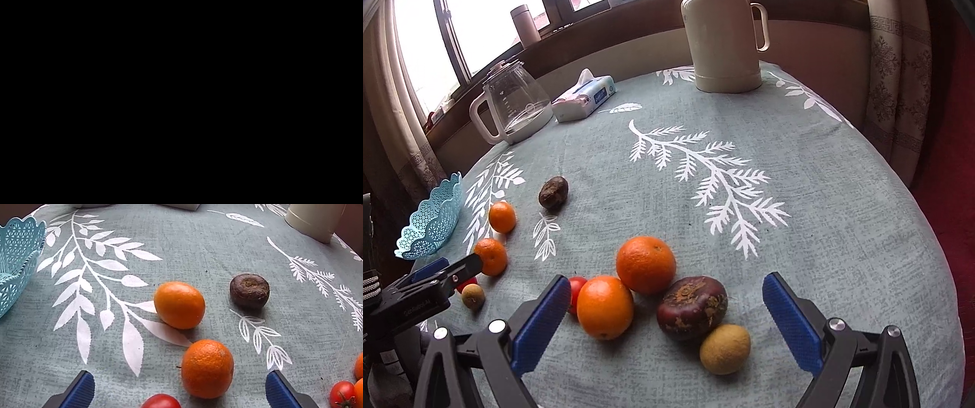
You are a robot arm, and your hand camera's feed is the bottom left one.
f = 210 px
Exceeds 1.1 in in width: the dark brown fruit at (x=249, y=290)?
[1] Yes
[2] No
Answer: 1
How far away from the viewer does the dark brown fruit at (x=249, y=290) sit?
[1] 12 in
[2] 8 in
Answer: 2
